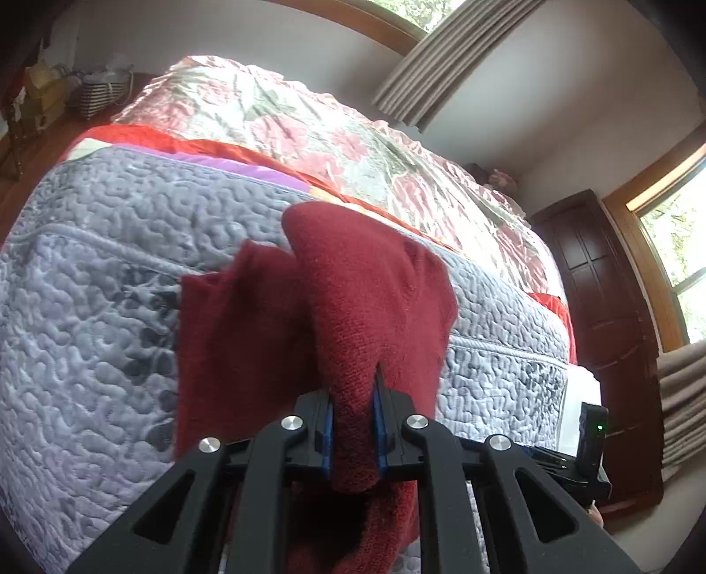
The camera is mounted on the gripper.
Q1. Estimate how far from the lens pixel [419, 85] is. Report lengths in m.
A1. 1.109 m or so.

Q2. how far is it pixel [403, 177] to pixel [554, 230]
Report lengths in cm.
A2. I get 104.8 cm.

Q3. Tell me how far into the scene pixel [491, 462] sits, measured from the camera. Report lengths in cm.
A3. The depth is 5.9 cm.

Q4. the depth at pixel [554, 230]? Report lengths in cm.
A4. Roughly 122.8 cm.

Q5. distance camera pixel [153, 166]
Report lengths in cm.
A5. Pixel [153, 166] sits about 24.4 cm away.

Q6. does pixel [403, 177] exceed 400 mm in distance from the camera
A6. Yep

